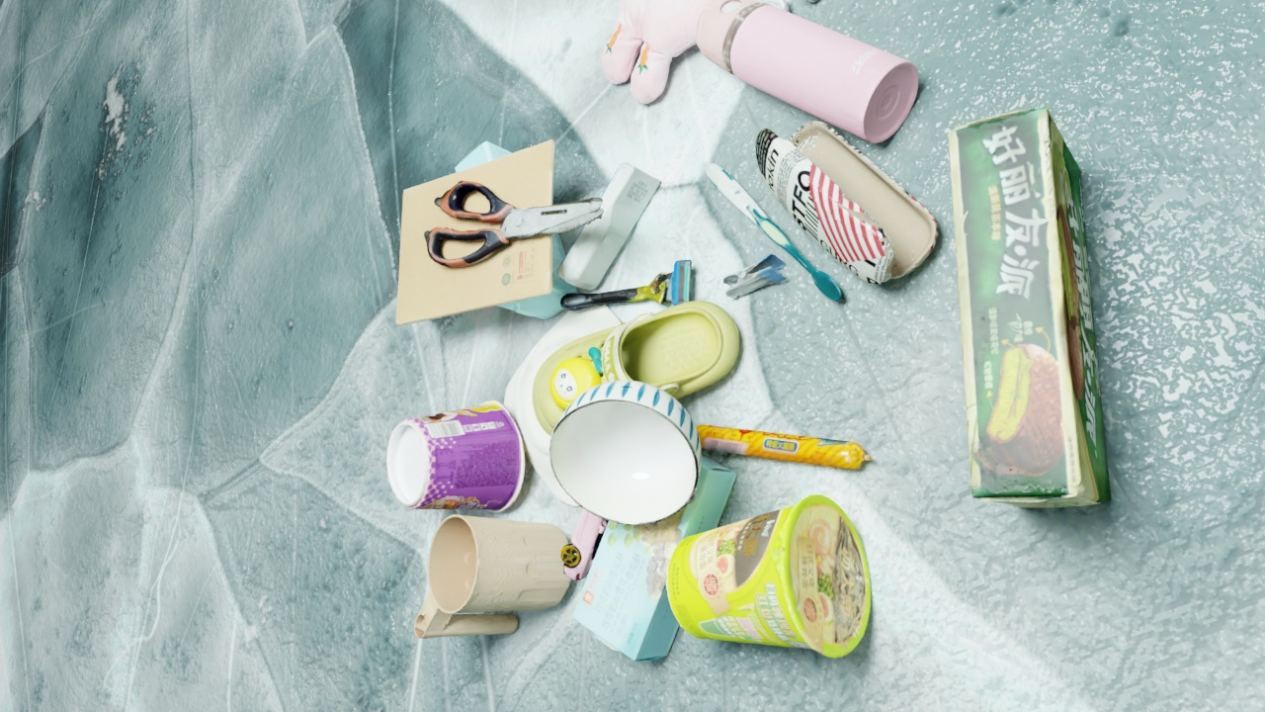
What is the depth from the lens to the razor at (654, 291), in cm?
83.8
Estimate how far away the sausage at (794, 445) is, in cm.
72.7
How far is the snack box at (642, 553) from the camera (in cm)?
76.0
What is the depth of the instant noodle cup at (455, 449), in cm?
87.1
